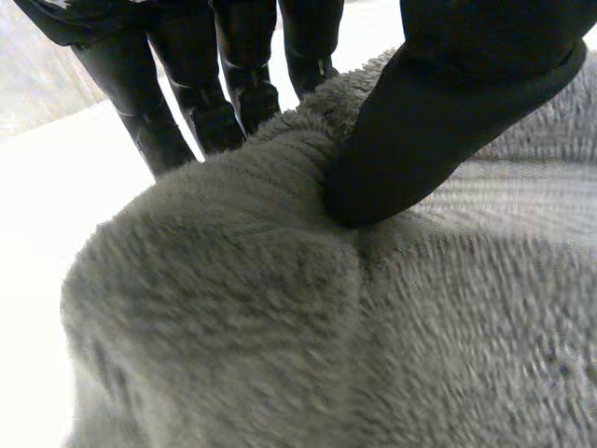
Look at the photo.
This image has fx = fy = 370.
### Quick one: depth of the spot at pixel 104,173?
40.8 centimeters

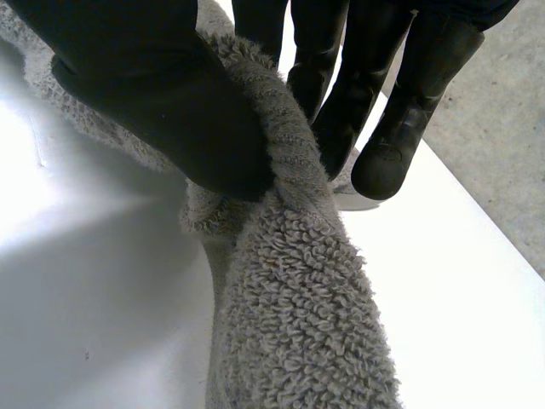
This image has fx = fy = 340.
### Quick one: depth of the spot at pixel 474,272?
39.4 centimeters

